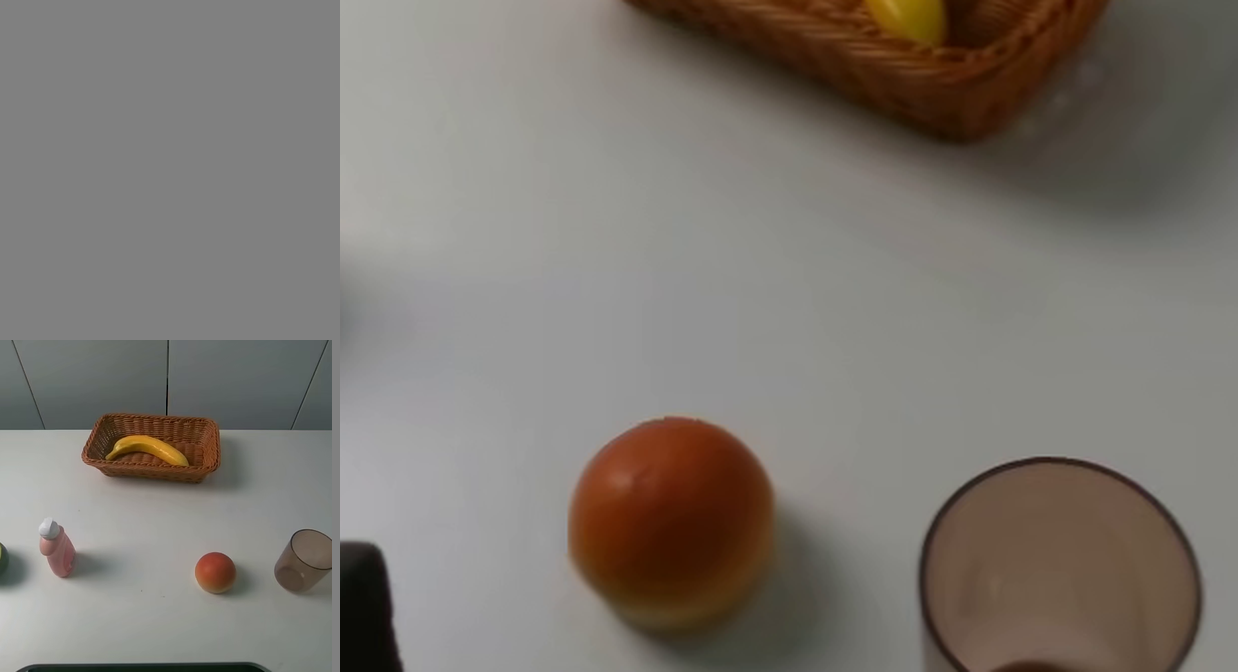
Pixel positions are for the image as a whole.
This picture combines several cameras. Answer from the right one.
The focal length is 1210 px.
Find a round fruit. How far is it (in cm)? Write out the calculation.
Position in the image: (675, 520)
Edges: (600, 449), (748, 594)
Size in pixels = sqrt((748 - 600)^2 + (594 - 449)^2) = 207 px
Real size: about 6.6 cm
Depth = focal length * real size / size in pixels = 1210 * 6.6 / 207 = 38.6 cm
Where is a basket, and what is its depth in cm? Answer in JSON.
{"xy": [1067, 45], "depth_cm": 55.2}
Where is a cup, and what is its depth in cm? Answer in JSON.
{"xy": [1062, 607], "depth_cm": 35.7}
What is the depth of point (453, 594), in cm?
41.2
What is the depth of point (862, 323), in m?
0.481
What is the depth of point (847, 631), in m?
0.395
